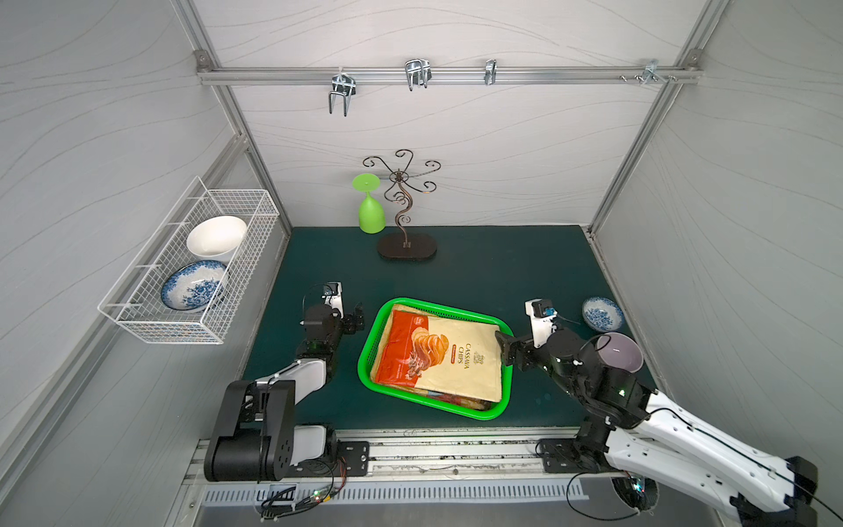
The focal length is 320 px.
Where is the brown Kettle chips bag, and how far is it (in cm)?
(465, 402), 78.6 cm
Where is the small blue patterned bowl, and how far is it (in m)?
(603, 314), 0.993 m
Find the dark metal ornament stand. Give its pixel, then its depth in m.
(393, 247), 1.171 m
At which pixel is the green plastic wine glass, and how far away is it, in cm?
(371, 223), 98.7 cm
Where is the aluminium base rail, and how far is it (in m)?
(457, 465), 0.742 m
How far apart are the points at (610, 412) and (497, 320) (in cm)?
39.7
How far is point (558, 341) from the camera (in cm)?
55.5
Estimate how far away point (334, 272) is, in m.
1.13
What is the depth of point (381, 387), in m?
0.77
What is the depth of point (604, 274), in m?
1.14
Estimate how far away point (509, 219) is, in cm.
126.2
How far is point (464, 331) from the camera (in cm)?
84.2
